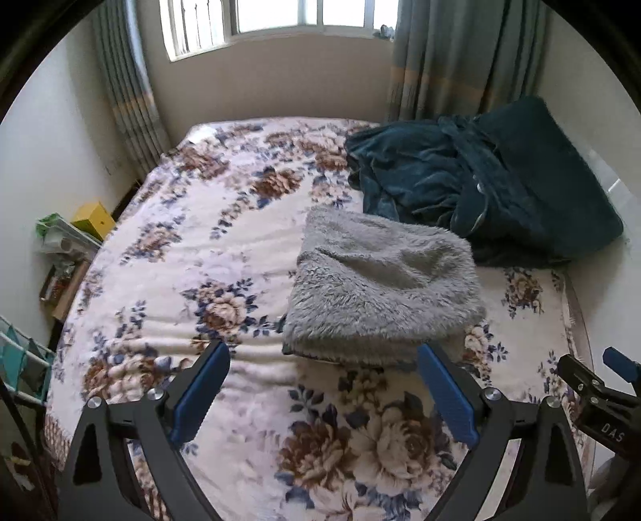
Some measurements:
Q: what is distance of point column 379, row 99 to the camera
In centimetres, please.
A: 114.7 cm.
Q: Give the 3D distance separating point column 323, row 248 and point column 388, row 136. In centimetres, please.
A: Approximately 62.2 cm.
Q: Using depth, how far is point column 305, row 156 from point column 503, row 348 in centimetres?
A: I get 92.9 cm.
Q: How far off is point column 503, row 348 from whoever took this picture in centimetres?
A: About 48.3 cm from the camera.
